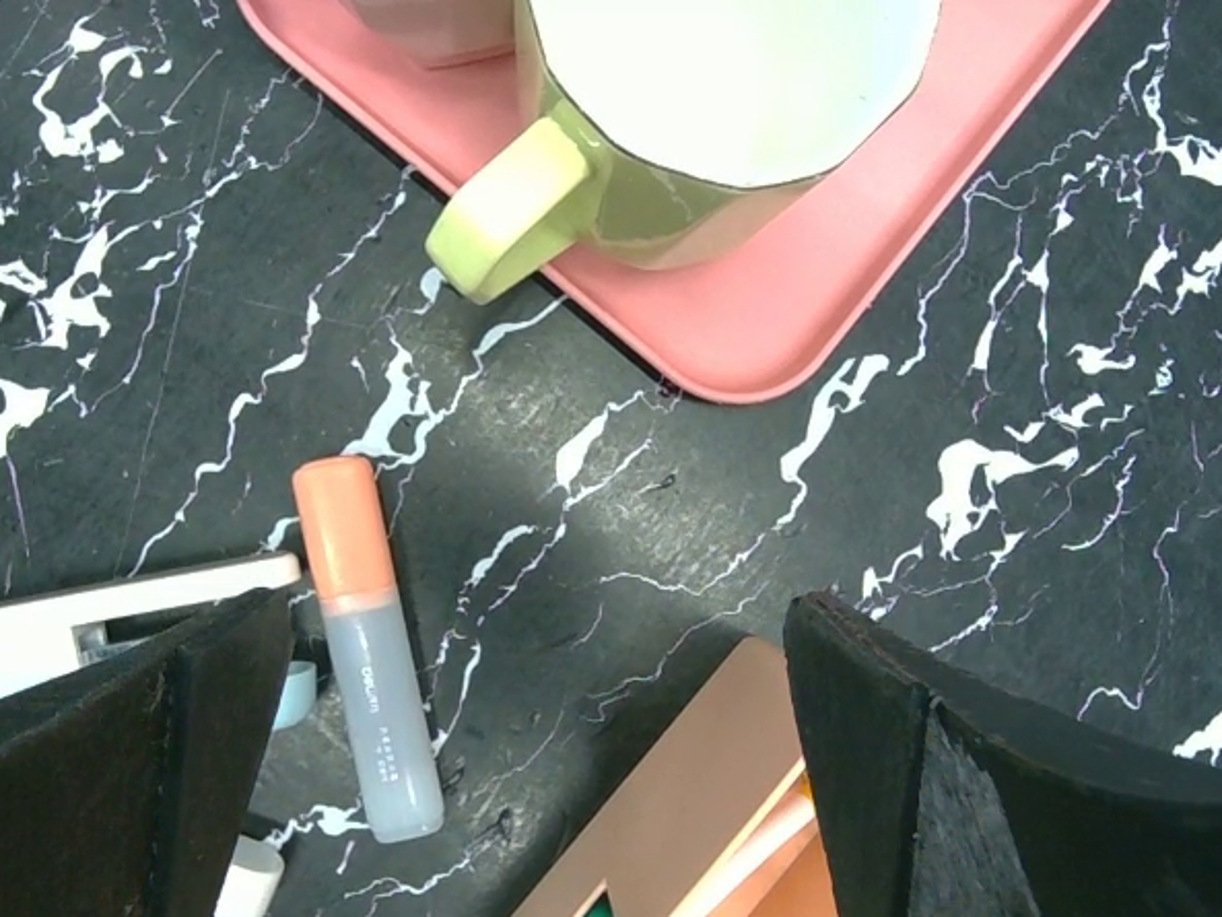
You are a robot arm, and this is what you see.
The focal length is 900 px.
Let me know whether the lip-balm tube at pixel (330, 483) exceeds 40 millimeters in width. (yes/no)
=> no
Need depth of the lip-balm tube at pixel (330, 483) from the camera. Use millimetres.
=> around 261 millimeters
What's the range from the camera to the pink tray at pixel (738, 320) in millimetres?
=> around 284 millimeters
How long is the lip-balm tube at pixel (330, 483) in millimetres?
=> around 117 millimeters
